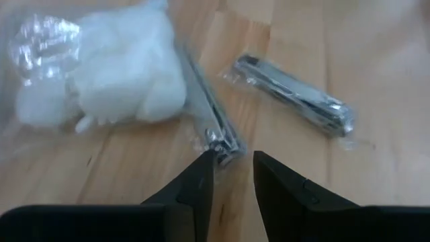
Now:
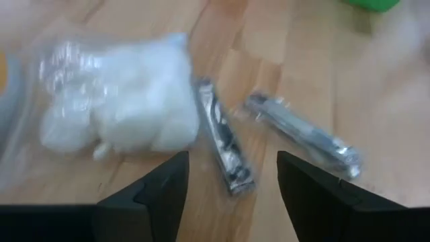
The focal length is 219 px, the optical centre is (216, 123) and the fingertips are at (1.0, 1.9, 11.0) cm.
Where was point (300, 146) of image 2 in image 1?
[293, 104]
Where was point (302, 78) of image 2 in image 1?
[293, 38]
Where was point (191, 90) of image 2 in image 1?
[175, 55]
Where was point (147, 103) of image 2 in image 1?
[128, 71]
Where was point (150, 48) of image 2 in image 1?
[128, 13]
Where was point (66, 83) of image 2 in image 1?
[38, 55]
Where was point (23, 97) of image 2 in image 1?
out of view
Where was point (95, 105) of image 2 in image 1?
[72, 76]
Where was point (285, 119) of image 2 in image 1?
[277, 79]
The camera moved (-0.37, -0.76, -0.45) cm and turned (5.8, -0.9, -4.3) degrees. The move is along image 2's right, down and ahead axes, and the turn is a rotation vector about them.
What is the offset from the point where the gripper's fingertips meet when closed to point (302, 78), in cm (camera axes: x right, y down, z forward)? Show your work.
Match in image 1: (293, 38)
Lens distortion: small, but there's too little parallax to triangulate reliably
Estimated depth ≈ 17.3 cm
Right of the camera = (x − centre x) × depth / focal length = (302 − 216) × 17.3 / 219 = 6.8 cm
Down from the camera = (y − centre y) × depth / focal length = (78 − 123) × 17.3 / 219 = -3.6 cm
Offset = (right, down, depth) − fingertips = (6.8, -3.6, 17.3) − (1.0, 1.9, 11.0) = (5.8, -5.5, 6.3) cm
Between the fingers? no
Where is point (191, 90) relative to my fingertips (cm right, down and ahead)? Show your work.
Match in image 1: (175, 55)
Lens distortion: small
Corrected for the turn = (175, 55) rotated by (-5.8, 0.9, 4.3) degrees = (184, 76)
Parallax in y = 76 − 90 = -14 px
Pixels from centre = 76 − 123 = -47 px
Depth = (focal length × move down − pixels from centre × move ahead) / parallax = (219 × (-0.76) − (-47) × (-0.45)) / (-14) = (-166.44 − 21.15) / (-14) = -187.59 / (-14) = 13.4 cm
Right of the camera = (x − centre x) × depth / focal length = (191 − 216) × 13.4 / 219 = -1.5 cm
Down from the camera = (y − centre y) × depth / focal length = (90 − 123) × 13.4 / 219 = -2.0 cm
Offset = (right, down, depth) − fingertips = (-1.5, -2.0, 13.4) − (1.0, 1.9, 11.0) = (-2.5, -3.9, 2.4) cm
Between the fingers? no
